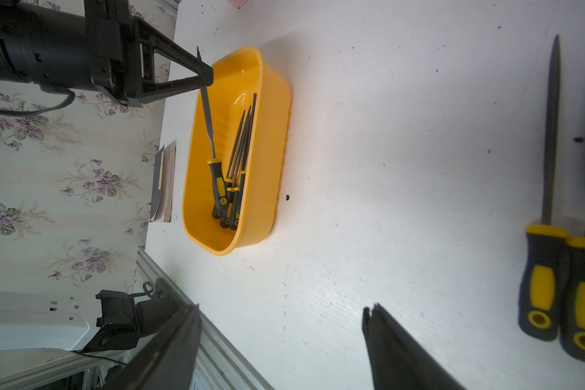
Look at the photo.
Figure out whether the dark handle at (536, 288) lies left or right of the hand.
Pretty sure it's right.

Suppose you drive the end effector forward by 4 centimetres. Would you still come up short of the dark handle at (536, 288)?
no

